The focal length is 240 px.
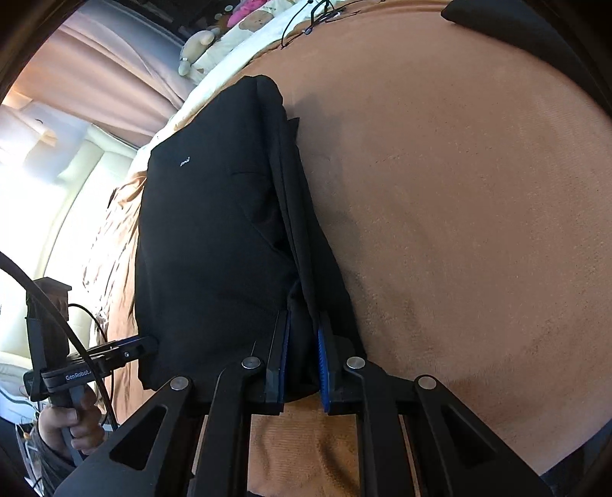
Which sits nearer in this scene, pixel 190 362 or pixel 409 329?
pixel 409 329

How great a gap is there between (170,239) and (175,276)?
38 millimetres

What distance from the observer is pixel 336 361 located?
0.08 meters

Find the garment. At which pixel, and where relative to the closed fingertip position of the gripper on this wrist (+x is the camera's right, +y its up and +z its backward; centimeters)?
(210, 229), offset (-7.4, 6.3, -5.1)

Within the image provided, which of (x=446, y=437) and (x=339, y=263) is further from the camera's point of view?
(x=339, y=263)

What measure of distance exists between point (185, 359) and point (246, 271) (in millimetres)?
103

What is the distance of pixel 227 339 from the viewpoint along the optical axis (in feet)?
0.54

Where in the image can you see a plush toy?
[199, 41]

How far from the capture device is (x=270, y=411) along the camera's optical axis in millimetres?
64

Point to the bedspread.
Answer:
(459, 190)

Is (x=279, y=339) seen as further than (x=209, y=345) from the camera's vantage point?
No

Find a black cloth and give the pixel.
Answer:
(516,23)

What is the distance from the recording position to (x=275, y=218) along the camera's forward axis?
0.526 ft

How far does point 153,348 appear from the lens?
19.9cm

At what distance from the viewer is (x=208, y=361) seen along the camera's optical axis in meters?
0.17

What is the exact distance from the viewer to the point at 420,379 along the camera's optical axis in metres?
0.07

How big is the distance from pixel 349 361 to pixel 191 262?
0.16m

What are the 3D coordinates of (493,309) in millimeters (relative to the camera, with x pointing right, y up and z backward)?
(100, -25, -90)

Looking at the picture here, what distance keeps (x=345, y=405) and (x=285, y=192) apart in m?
0.12

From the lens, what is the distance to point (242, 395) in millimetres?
62

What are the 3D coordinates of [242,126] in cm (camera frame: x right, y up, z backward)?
(-5.2, 11.9, -18.0)
